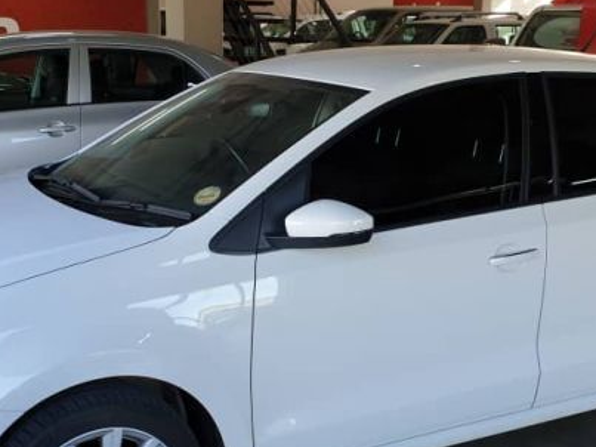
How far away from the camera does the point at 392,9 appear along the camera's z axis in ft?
48.2

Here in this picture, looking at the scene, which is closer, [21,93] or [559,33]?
[21,93]

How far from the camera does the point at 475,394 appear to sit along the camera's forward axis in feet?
10.2

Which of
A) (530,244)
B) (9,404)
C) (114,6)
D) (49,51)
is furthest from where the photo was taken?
(114,6)

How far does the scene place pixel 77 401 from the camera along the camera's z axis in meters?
2.51

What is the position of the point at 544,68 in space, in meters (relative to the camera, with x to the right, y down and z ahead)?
(0.91, -0.57, 3.33)

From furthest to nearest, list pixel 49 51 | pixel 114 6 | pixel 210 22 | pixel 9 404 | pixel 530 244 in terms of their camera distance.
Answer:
1. pixel 114 6
2. pixel 210 22
3. pixel 49 51
4. pixel 530 244
5. pixel 9 404

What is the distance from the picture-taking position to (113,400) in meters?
2.55

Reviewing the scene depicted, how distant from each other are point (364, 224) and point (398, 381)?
596mm

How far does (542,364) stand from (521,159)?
2.41ft

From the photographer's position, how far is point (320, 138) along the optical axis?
9.42ft

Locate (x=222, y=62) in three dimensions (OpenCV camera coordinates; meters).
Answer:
(-0.55, -1.17, 6.54)

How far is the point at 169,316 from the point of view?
2574mm

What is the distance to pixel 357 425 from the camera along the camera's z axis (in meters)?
2.91

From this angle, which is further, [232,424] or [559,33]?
[559,33]

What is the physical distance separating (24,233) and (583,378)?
2.05 metres

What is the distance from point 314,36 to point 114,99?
895 cm

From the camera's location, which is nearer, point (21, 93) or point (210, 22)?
point (21, 93)

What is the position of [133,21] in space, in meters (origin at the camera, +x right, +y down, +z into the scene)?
(-2.79, -3.43, 15.26)

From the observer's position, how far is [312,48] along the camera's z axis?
12.7 m

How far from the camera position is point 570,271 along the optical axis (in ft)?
10.4

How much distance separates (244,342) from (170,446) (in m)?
0.37

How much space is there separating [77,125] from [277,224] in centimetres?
360
